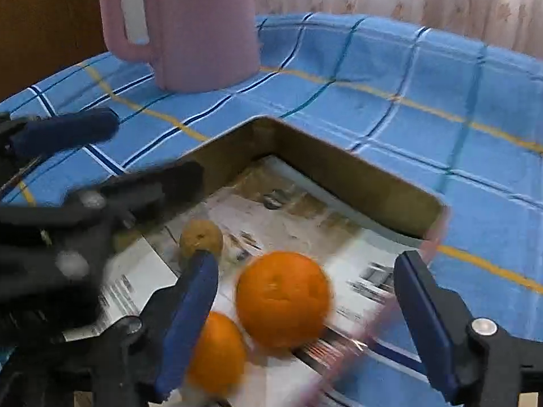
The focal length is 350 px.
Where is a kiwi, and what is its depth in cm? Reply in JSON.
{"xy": [200, 238], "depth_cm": 19.0}
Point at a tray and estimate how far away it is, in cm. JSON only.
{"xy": [357, 172], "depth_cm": 20.8}
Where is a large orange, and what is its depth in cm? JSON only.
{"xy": [284, 300], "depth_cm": 14.0}
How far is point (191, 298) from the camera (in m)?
0.09
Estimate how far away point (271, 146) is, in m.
0.26
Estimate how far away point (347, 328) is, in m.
0.16
